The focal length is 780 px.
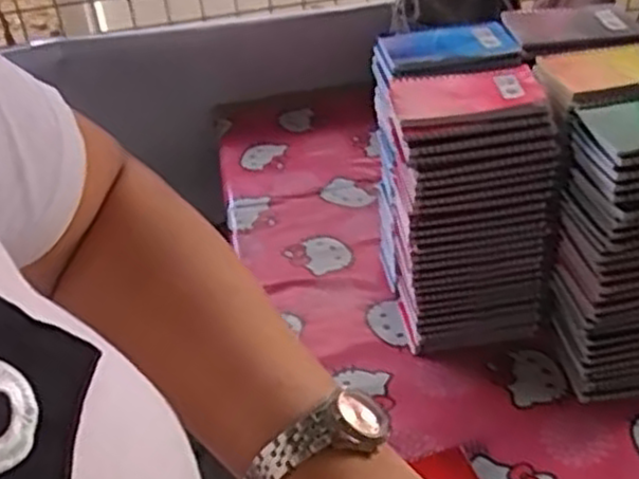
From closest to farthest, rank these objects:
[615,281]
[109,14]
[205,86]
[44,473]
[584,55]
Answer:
[44,473]
[615,281]
[584,55]
[109,14]
[205,86]

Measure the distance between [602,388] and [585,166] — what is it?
23.2cm

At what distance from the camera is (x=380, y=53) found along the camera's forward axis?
80.3 cm

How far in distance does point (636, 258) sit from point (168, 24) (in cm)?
86.5

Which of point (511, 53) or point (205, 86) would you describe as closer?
point (511, 53)

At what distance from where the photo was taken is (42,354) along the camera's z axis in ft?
0.784

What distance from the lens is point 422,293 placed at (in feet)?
2.586

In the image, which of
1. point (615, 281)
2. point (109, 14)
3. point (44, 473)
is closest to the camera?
point (44, 473)

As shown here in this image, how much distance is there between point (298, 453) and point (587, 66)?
0.568 meters

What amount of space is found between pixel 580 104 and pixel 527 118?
56mm

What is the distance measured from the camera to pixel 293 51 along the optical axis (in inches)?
53.39

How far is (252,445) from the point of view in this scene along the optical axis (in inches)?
12.29

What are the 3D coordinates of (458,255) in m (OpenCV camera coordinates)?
(0.136, 0.016, 0.757)

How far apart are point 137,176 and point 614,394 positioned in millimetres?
552

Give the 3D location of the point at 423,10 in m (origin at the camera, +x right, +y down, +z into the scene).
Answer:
(0.153, -0.337, 1.132)

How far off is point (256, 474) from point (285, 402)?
30mm

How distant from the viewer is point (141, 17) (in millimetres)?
1238

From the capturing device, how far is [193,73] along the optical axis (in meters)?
1.374

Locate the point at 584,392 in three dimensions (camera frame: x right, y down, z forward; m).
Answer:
(0.261, 0.151, 0.760)

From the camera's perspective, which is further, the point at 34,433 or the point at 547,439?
the point at 547,439

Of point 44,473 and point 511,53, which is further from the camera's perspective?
point 511,53

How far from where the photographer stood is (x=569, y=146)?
0.689 m

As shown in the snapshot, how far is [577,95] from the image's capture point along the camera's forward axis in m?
0.688
